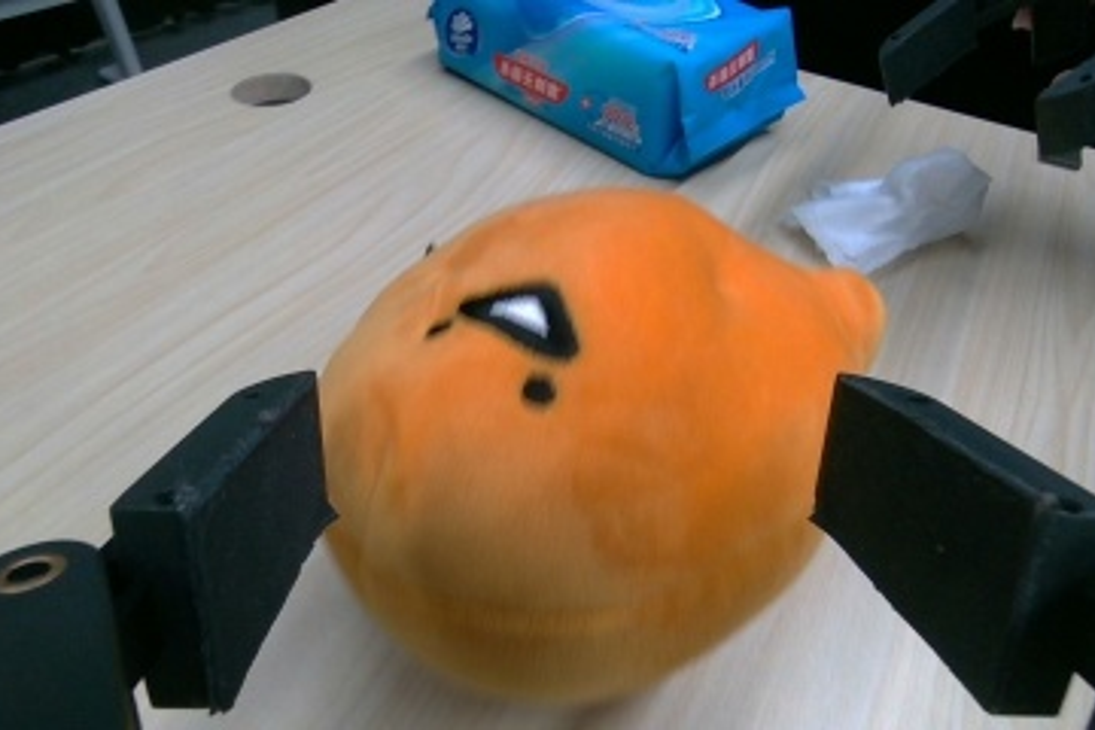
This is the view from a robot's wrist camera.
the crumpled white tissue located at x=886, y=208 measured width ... 38 mm
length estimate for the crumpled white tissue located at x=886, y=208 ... 81 mm
